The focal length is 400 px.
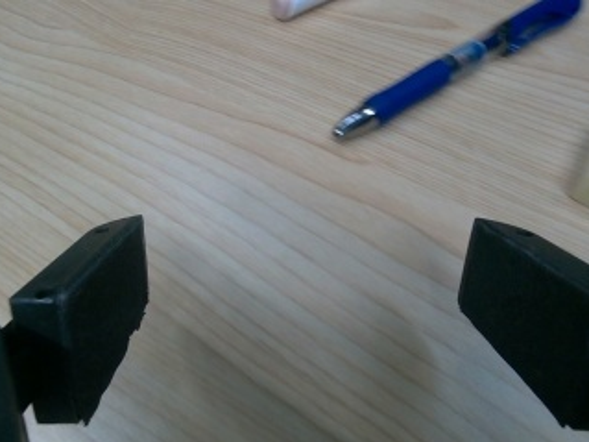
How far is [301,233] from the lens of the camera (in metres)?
0.131

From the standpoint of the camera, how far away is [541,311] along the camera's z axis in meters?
0.076

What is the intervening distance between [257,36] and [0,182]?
0.122 m

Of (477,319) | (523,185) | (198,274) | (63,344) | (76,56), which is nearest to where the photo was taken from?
(63,344)

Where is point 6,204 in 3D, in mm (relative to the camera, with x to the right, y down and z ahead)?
(-100, -6, 132)

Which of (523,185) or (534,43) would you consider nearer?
(523,185)

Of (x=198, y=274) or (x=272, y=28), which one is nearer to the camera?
(x=198, y=274)

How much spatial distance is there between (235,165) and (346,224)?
45 mm

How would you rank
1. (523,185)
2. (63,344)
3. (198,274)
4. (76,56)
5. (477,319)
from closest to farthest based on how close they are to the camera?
(63,344) → (477,319) → (198,274) → (523,185) → (76,56)

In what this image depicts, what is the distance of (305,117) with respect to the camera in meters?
0.157

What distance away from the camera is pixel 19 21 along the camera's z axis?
0.184 meters

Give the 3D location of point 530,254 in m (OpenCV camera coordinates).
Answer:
(0.044, 0.006, 0.078)

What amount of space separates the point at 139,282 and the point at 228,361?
37 mm

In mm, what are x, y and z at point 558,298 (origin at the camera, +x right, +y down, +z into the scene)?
(45, 13, 72)

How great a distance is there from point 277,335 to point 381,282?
1.39 inches

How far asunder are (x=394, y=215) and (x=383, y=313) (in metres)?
0.034

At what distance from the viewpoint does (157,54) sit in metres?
0.174

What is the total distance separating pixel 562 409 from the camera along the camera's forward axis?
72 millimetres

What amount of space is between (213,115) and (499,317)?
11.9 cm

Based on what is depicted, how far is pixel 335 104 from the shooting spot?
0.529 ft

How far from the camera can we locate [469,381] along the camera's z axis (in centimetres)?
11.1

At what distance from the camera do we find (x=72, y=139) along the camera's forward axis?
5.80 inches

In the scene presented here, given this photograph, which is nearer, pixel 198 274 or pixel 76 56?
pixel 198 274
